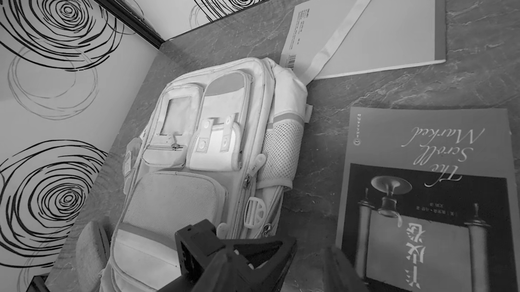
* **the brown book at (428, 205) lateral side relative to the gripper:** right
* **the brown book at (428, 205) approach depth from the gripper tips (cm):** 11
